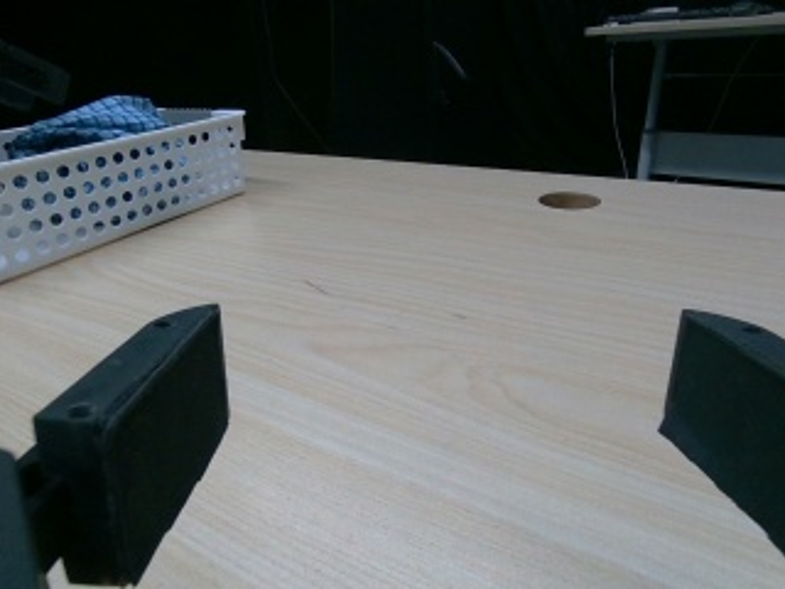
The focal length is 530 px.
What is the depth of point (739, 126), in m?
1.754
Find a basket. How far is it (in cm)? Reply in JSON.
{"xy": [62, 209], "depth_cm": 36.5}
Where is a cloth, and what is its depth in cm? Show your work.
Pixel: (94, 121)
Edges: (15, 139), (156, 107)
Apparent size = sqrt((156 - 15)^2 + (139 - 107)^2) = 145 px
True size ≈ 11.7 cm
Depth = focal length * true size / apparent size = 530 * 11.7 / 145 = 42.8 cm
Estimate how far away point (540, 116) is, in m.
2.009
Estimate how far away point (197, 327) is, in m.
0.085
